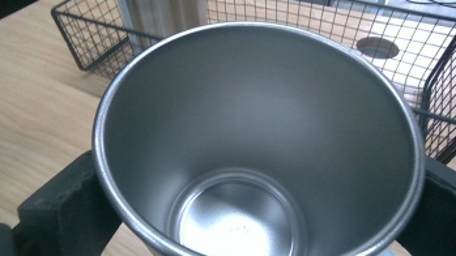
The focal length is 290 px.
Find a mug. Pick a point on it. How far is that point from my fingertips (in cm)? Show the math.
Where the fingertips would meet: at (246, 156), depth ~ 11.2 cm
Mug: at (258, 149), depth ~ 12.4 cm
Forward = object depth - fingertip depth = 12.4 - 11.2 = 1.2 cm
Right of the fingertips ~ 0.6 cm
Down from the fingertips ~ -0.2 cm
Total distance = sqrt(forward**2 + right**2 + down**2) = sqrt(1.2**2 + 0.6**2 + (-0.2)**2) = 1.4 cm
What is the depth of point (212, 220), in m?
0.119
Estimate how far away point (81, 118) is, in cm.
30.0
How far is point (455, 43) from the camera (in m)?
0.263
